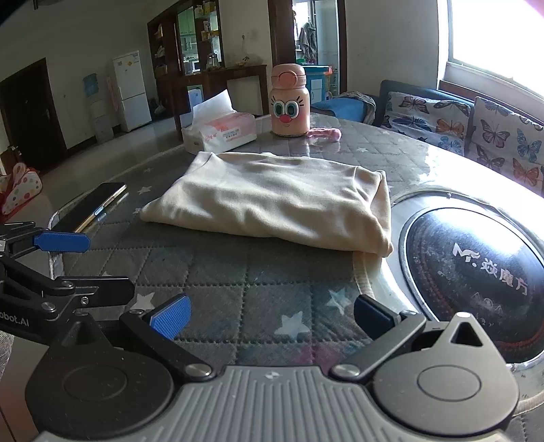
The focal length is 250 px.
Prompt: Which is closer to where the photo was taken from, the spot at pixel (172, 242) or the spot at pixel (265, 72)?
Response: the spot at pixel (172, 242)

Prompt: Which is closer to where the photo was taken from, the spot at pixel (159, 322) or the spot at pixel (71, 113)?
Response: the spot at pixel (159, 322)

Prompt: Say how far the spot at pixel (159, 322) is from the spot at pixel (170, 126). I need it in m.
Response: Best guess: 4.16 meters.

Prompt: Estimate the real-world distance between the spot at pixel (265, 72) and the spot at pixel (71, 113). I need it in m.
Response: Roughly 3.53 meters.

